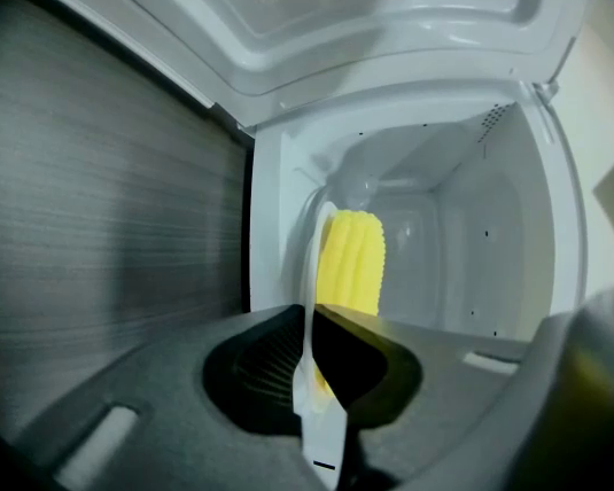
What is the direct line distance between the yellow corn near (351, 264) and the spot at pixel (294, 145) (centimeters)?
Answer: 10.6
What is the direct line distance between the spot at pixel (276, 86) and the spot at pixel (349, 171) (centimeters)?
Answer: 17.5
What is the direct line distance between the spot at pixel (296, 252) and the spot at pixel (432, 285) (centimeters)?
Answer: 28.7
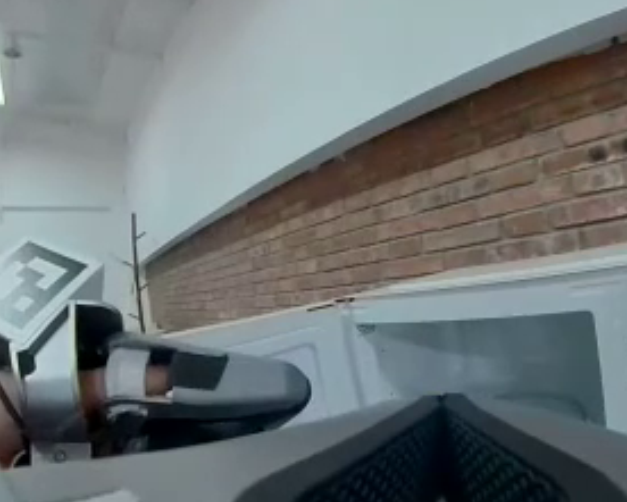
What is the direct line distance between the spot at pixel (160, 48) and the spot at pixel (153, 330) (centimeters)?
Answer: 286.8
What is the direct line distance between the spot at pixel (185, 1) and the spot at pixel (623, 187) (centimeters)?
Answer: 301.3
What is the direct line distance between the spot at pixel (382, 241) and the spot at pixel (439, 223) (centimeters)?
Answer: 21.6
